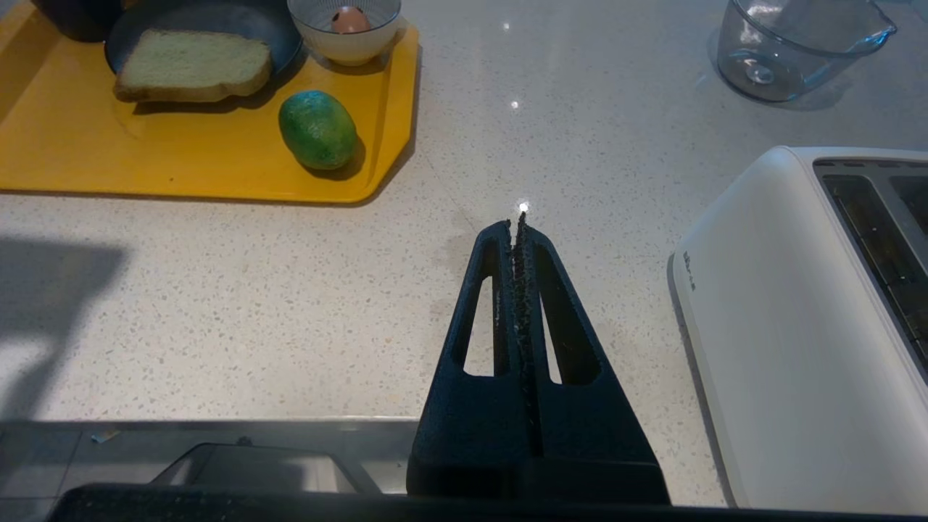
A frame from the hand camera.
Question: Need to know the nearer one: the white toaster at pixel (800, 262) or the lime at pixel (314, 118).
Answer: The white toaster, I think.

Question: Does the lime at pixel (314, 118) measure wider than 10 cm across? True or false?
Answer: False

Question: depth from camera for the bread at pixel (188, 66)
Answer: Roughly 45.6 cm from the viewpoint.

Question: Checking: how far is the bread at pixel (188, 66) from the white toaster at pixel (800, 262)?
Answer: Looks like 53.0 cm.

